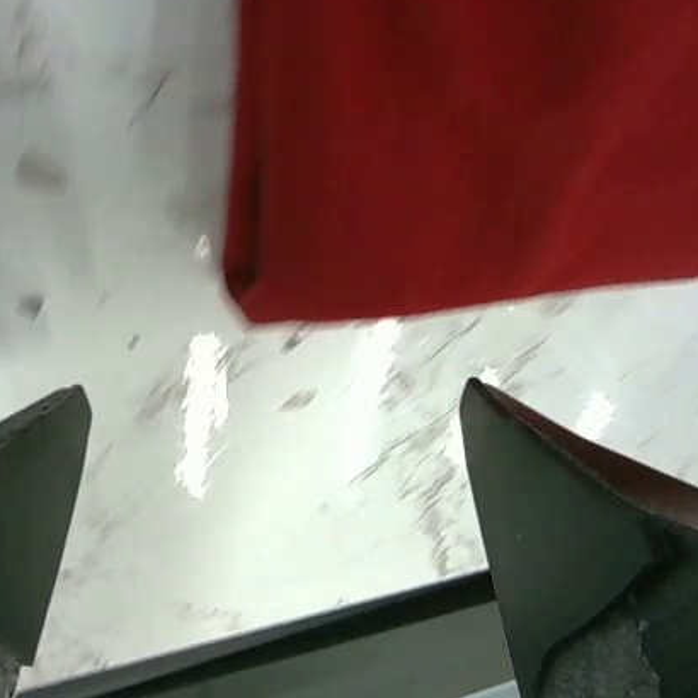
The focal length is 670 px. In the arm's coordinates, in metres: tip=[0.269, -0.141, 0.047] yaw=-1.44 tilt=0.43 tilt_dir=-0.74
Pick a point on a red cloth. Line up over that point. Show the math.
Red cloth: pixel (497, 104)
Going straight down, the gripper lands at: (226, 314)
Gap right in the image ≈ 0.052 m
Gap up in the image ≈ 0.059 m
Image right, in the arm's axes = (cos(yaw), sin(yaw)) = (cos(-1.44), sin(-1.44)) = (0.130, -0.991)
Image up, in the arm's axes = (-sin(yaw), cos(yaw)) = (0.991, 0.130)
Move = gap right · image right + gap up · image up = 0.052 · (0.130, -0.991) + 0.059 · (0.991, 0.130) = (0.065, -0.044) m
New position = tip + move = (0.269, -0.141) + (0.065, -0.044) = (0.334, -0.185) m
Length of the move = √(0.065² + (-0.044)²) = 0.078 m
Lined up already (within 0.02 m)? 0.078 ≥ 0.02, so no
